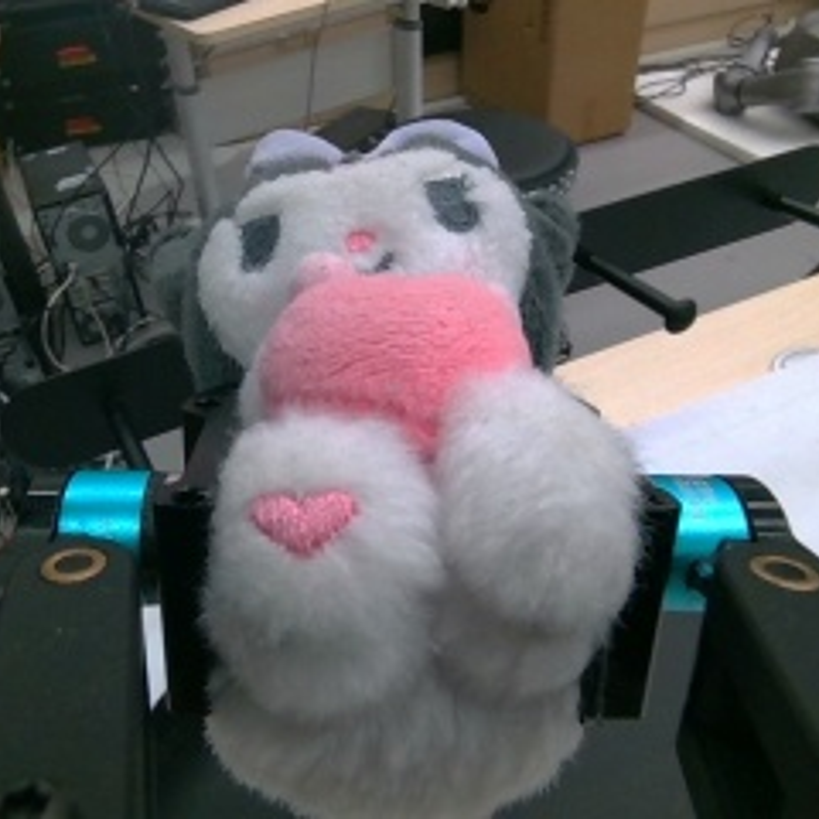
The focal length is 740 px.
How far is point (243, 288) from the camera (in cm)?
8.9
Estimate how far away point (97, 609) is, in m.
0.066
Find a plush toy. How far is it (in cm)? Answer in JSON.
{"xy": [418, 571], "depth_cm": 6.1}
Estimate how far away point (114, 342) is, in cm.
165.0
